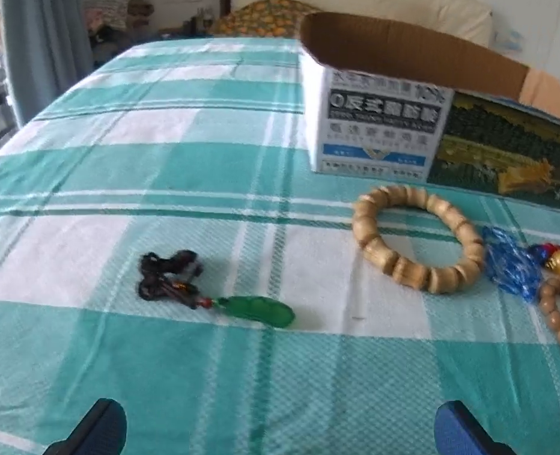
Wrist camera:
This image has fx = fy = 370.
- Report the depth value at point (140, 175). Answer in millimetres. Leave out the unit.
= 256
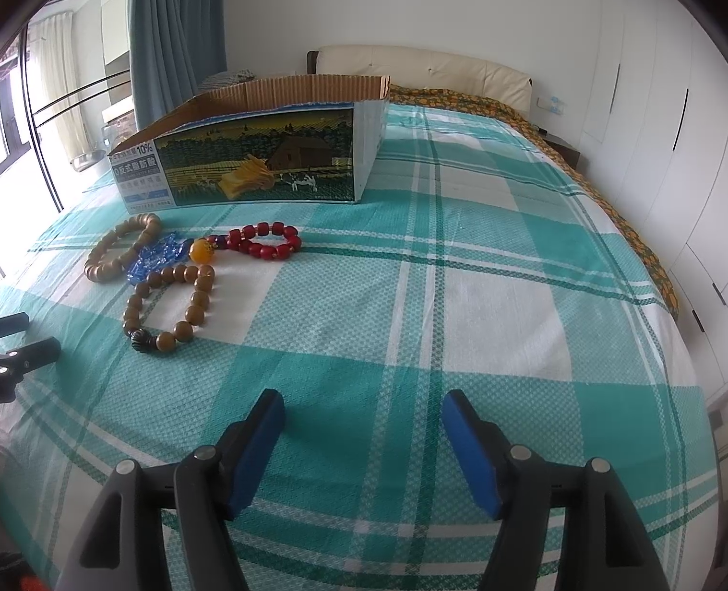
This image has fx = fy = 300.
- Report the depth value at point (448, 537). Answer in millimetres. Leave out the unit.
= 78
